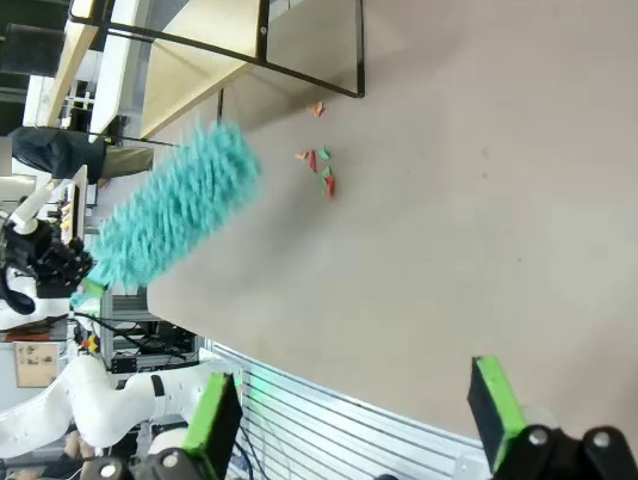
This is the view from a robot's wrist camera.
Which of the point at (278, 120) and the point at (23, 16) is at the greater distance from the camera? The point at (23, 16).
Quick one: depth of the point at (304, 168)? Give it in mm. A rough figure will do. 619mm.
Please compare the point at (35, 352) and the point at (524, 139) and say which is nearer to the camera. The point at (524, 139).
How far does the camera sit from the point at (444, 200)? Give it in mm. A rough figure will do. 430mm.
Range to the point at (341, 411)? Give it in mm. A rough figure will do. 720mm.
